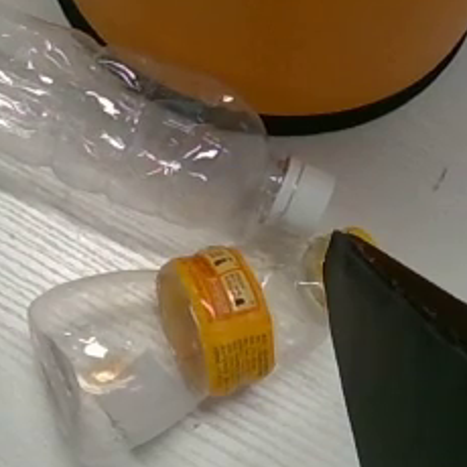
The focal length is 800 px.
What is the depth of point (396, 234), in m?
0.368
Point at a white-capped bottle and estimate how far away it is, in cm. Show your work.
Pixel: (124, 141)
Edge pixels: (61, 207), (120, 54)
Size in the image = √((120 − 61)² + (207 − 54)²) = 164 px
Actual size ≈ 7.6 cm
Depth = focal length × actual size ÷ size in the image = 800 × 7.6 ÷ 164 = 37.1 cm
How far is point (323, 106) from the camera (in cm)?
36.9
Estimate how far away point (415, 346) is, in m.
0.105
